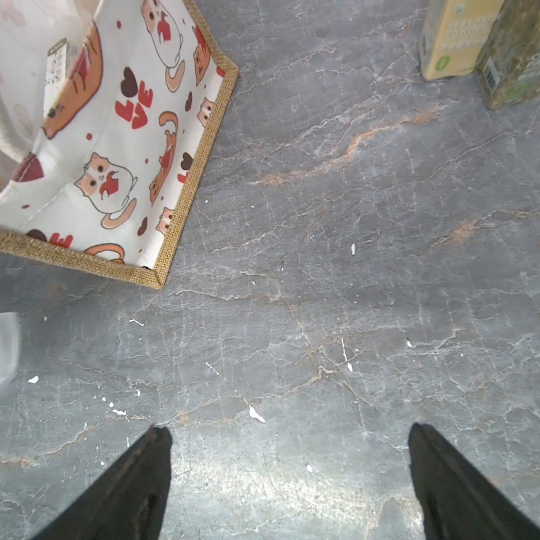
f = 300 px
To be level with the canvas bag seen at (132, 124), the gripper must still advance 15.5 cm.
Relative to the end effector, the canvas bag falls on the left.
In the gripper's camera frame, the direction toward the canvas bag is up.
